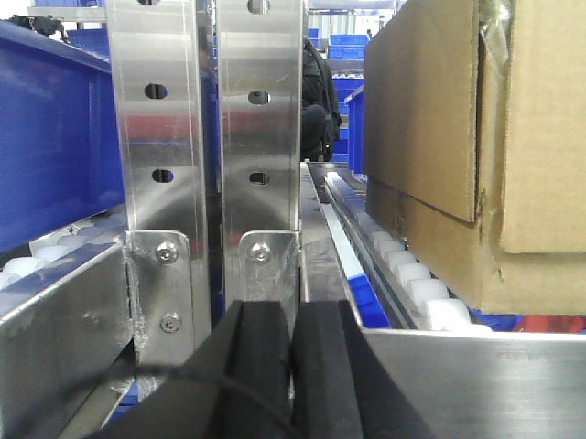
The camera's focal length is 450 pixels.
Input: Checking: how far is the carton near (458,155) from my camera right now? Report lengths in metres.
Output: 0.272 m
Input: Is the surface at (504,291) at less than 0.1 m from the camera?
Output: no
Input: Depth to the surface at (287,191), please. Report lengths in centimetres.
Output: 27.8 cm
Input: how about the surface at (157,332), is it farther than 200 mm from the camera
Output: yes
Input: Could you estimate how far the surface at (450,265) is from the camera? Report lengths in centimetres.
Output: 29.5 cm
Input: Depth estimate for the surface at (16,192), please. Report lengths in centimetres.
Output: 34.8 cm
